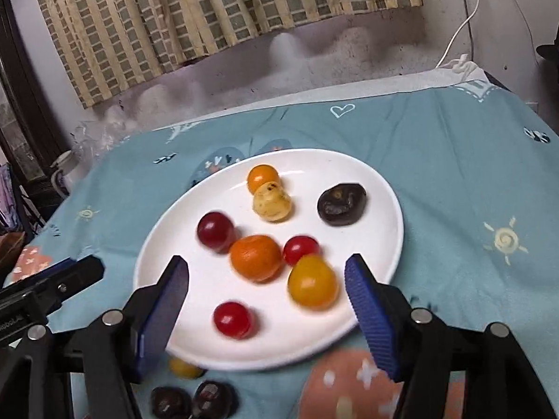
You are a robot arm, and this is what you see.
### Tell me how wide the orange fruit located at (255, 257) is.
43 mm

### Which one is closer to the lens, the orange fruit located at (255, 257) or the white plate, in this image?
the white plate

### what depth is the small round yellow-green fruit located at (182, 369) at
182 mm

